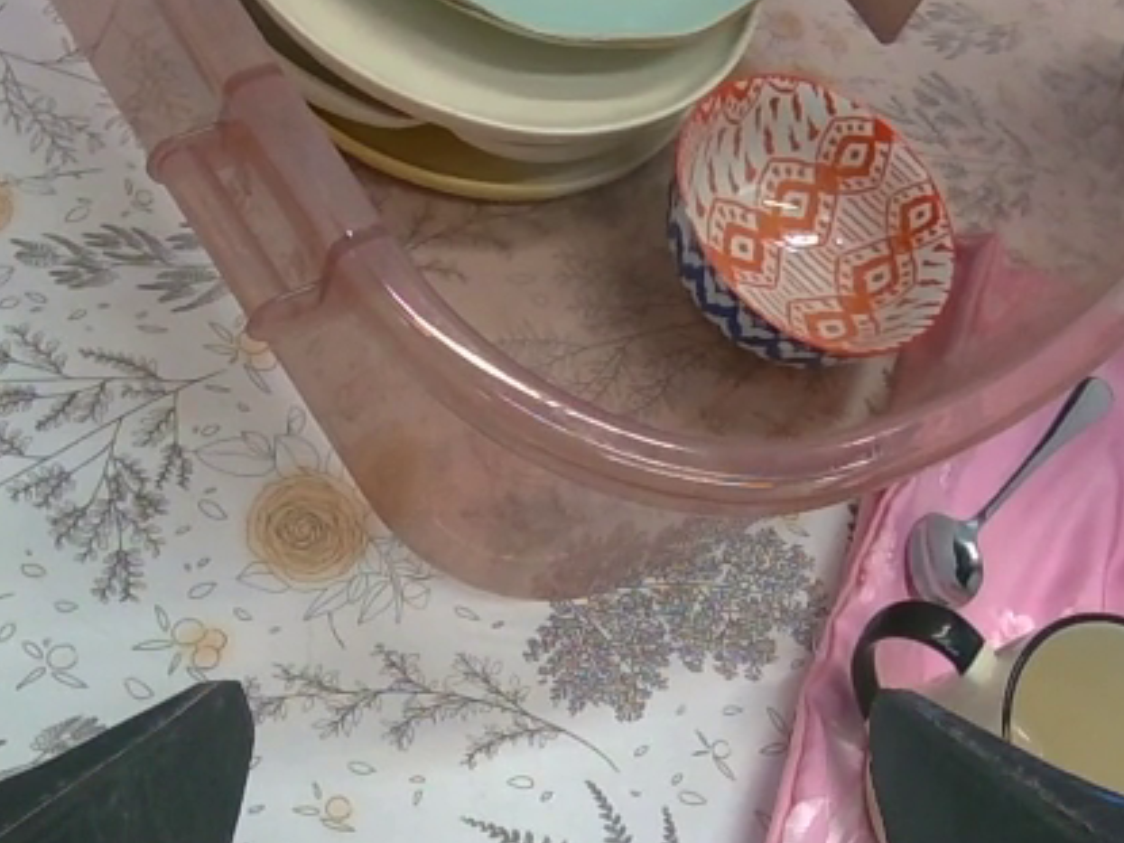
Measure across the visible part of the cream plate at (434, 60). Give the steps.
True size ≈ 15.1 cm
Edge pixels: (265, 5), (700, 94)
Size in pixels = √((700 - 265)² + (94 - 5)²) = 444 px
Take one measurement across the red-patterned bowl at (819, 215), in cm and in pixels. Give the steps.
True size ≈ 11.6 cm
Edge pixels: (703, 100), (927, 325)
Size in pixels = √((927 - 703)² + (325 - 100)²) = 317 px
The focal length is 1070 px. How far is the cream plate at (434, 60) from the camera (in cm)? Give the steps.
Depth = focal length × true size / size in pixels = 1070 × 15.1 / 444 = 36.4 cm
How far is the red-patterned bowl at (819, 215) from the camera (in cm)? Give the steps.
Depth = focal length × true size / size in pixels = 1070 × 11.6 / 317 = 39.2 cm
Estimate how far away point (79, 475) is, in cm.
33.7
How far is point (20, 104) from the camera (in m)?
0.373
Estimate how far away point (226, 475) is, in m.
0.350
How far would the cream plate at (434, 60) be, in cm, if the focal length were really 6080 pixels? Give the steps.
Depth = focal length × true size / size in pixels = 6080 × 15.1 / 444 = 206.8 cm
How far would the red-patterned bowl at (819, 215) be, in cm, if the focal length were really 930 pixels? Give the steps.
Depth = focal length × true size / size in pixels = 930 × 11.6 / 317 = 34.0 cm
